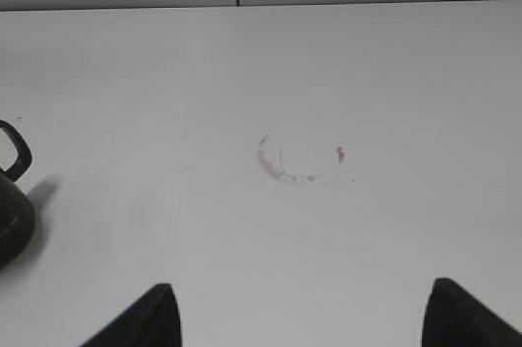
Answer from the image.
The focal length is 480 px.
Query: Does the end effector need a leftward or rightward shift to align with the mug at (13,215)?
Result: left
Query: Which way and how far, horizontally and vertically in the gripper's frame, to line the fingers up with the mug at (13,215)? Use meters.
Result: left: 0.217 m, down: 0.078 m
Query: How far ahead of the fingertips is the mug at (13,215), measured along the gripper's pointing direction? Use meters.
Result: about 0.247 m
